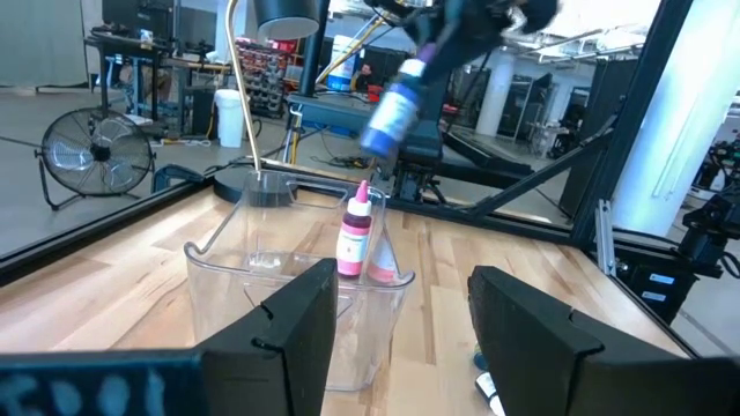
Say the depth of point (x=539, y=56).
I'd say 344.7 centimetres.

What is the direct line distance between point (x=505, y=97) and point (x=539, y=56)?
Approximately 45.5 centimetres.

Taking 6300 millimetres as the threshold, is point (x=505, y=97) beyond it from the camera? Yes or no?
no

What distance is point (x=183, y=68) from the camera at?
Looks like 338.8 centimetres.

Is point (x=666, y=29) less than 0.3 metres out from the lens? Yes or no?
no

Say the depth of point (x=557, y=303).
Point (x=557, y=303) sits about 7.9 centimetres away.

